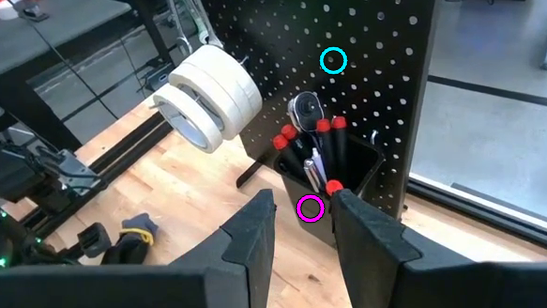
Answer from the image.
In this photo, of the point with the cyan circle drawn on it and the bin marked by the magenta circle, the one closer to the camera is the point with the cyan circle drawn on it.
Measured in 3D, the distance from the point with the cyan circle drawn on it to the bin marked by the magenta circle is 16.3 cm.
